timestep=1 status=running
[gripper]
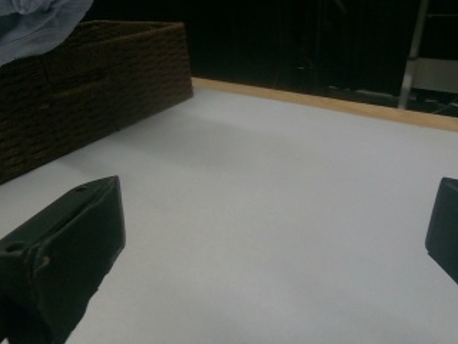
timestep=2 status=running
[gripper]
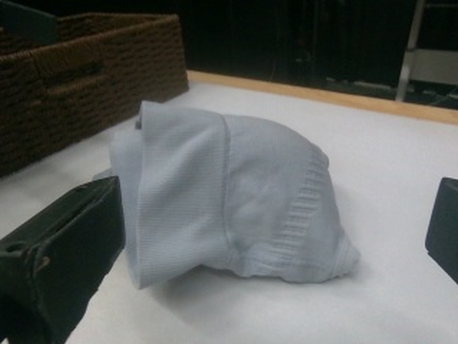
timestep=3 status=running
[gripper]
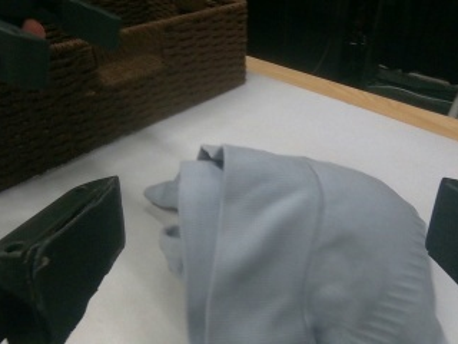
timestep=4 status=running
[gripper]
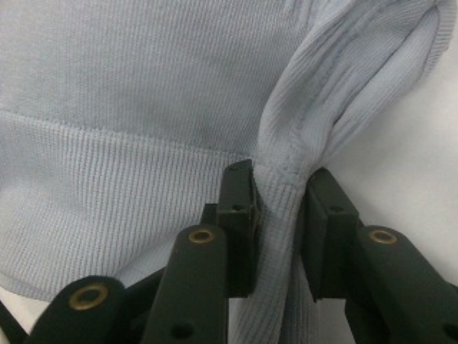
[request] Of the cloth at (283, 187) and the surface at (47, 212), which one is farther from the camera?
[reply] The surface at (47, 212)
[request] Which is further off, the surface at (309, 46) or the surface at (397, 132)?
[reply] The surface at (397, 132)
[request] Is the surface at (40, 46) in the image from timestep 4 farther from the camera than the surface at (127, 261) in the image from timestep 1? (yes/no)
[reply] No
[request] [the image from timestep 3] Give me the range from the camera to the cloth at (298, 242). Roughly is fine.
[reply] 6 inches
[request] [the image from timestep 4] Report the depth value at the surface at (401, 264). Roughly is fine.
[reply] 2 inches
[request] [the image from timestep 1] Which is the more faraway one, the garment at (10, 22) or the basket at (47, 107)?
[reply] The basket
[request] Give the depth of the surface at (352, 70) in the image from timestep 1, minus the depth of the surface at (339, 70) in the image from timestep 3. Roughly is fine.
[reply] 16 inches
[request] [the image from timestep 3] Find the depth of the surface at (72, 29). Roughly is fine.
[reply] 9 inches
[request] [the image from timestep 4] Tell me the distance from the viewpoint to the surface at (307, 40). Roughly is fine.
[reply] 4 inches
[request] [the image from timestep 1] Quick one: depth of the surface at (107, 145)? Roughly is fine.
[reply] 17 inches
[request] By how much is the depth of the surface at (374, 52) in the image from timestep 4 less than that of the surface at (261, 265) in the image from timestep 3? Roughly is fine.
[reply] 2 inches
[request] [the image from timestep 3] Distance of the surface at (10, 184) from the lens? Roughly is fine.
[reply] 13 inches
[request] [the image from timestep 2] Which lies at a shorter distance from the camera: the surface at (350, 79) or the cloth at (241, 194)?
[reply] The cloth at (241, 194)
